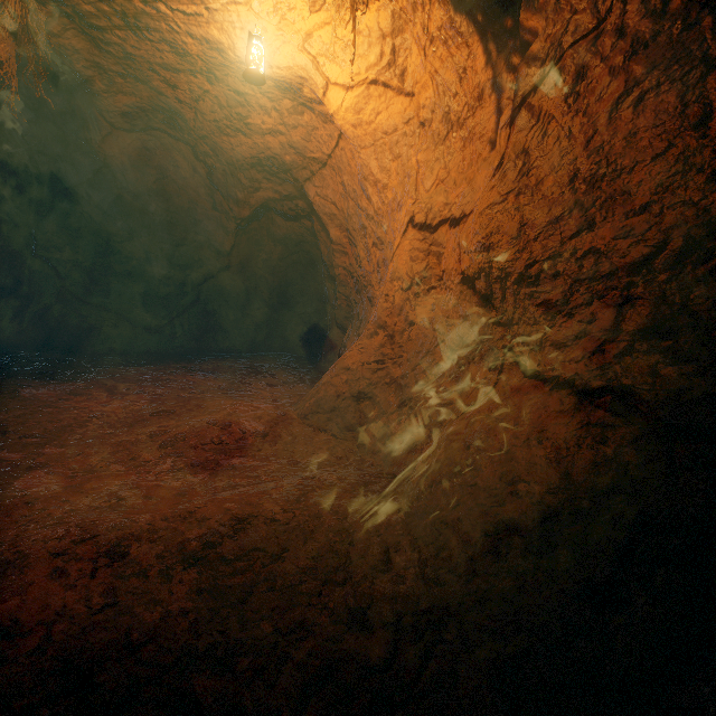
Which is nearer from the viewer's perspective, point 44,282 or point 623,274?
point 623,274

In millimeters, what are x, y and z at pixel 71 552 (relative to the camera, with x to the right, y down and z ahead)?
(-1315, 890, 1641)

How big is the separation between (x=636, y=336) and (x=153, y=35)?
6.54m

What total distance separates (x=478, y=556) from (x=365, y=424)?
237 centimetres

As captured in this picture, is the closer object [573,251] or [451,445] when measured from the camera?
[573,251]

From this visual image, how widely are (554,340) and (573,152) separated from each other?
3.72 feet

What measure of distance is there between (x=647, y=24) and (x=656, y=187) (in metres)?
0.86

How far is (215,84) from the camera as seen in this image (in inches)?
216

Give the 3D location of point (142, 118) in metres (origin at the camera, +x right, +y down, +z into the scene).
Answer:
(-3.92, -4.37, 6.52)

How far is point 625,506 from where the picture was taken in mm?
1506

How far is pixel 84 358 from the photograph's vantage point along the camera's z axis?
633cm

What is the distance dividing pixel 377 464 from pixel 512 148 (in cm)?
281

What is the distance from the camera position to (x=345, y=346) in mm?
6535

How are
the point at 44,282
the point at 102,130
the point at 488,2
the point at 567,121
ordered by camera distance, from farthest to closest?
the point at 44,282 → the point at 102,130 → the point at 488,2 → the point at 567,121

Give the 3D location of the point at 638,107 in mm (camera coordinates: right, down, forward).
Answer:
(1436, -1281, 1834)

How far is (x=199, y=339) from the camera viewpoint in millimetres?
8594

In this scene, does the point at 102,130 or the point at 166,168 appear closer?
the point at 102,130

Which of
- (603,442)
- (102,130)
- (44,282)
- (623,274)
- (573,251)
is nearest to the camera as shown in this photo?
(603,442)

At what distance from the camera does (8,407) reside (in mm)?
3646

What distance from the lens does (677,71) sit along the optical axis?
5.59ft

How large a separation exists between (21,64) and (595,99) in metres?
8.70

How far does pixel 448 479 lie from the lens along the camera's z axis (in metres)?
2.12

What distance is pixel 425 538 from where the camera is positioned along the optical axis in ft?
6.40
